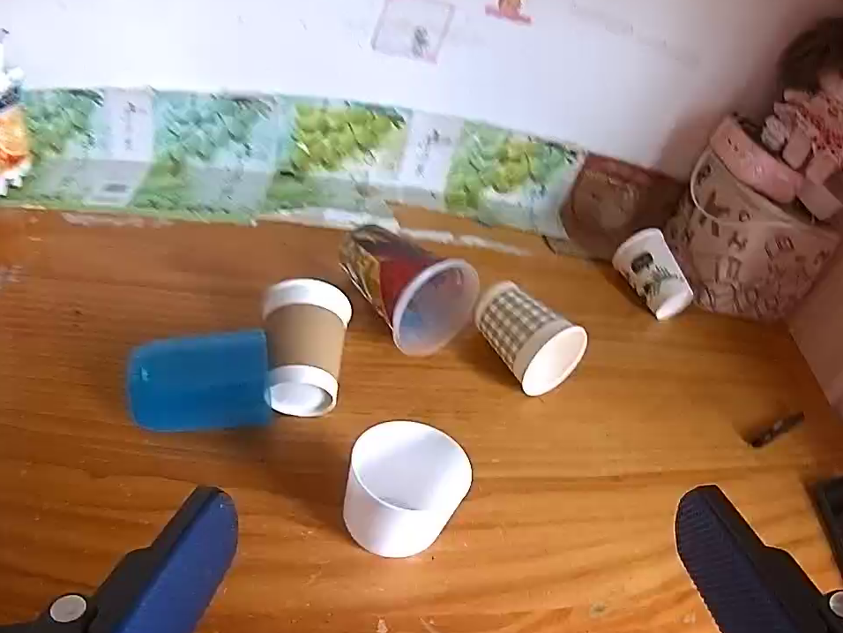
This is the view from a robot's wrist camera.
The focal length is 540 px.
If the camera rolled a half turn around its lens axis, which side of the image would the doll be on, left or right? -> left
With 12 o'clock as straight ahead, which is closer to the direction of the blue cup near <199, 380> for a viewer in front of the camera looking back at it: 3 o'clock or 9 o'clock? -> 3 o'clock
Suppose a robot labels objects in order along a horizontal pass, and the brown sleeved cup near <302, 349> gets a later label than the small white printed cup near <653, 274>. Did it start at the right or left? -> right
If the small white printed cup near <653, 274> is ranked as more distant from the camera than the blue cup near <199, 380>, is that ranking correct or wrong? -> correct
